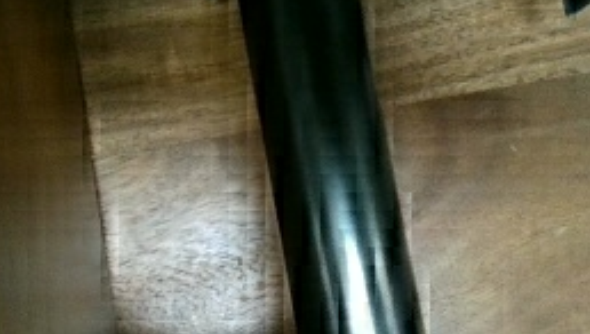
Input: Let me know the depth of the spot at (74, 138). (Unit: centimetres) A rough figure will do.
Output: approximately 16 cm
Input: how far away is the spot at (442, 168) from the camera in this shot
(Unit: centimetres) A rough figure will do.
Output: approximately 19 cm
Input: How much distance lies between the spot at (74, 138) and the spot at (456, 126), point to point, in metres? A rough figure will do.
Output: approximately 0.10 m
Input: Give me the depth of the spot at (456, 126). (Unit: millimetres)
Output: approximately 188 mm
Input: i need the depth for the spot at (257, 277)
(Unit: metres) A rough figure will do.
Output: approximately 0.18 m
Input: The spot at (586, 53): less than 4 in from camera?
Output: no
